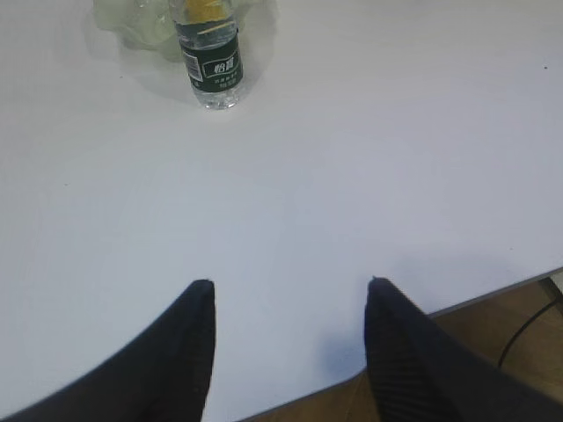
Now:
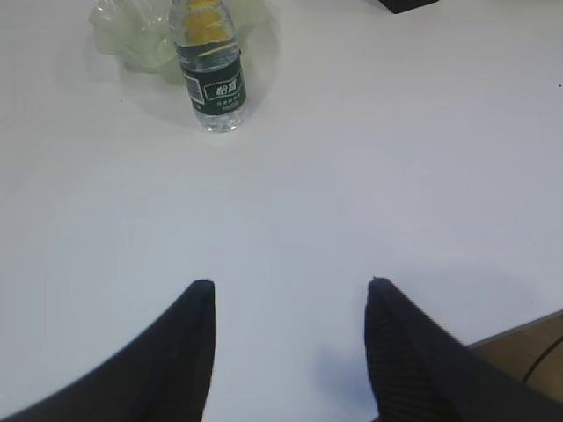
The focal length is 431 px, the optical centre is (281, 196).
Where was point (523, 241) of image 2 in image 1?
[503, 214]
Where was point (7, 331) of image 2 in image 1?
[17, 295]
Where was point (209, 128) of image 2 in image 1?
[207, 105]
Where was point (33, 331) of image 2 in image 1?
[43, 294]
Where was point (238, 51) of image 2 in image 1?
[236, 29]
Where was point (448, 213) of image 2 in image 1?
[434, 188]
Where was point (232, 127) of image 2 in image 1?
[229, 105]
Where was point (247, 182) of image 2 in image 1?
[244, 157]
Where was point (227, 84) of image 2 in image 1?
[224, 62]
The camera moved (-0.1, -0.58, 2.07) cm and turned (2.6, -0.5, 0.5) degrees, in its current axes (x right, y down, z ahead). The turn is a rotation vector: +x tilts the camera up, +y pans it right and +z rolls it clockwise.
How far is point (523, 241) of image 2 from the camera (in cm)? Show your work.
Same point in image 1: (503, 214)
Lens distortion: small
Without the rotation = (503, 214) rotated by (-2.6, 0.5, -0.5) degrees = (509, 232)
Shift in x = 509 - 523 = -14 px
Pixels from centre = 509 - 281 = 228 px
Depth = (focal length × move right - pixels from centre × move ahead) / shift = (431 × (-0.1) - 228 × 2.07) / (-14) = (-43.1 - 471.96) / (-14) = -515.06 / (-14) = 36.8 cm
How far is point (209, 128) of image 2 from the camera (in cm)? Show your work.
Same point in image 1: (207, 105)
Lens distortion: small
Without the rotation = (207, 105) rotated by (-2.6, 0.5, -0.5) degrees = (211, 126)
Shift in x = 211 - 209 = 2 px, too small to triangulate
Depth ≈ 46.9 cm
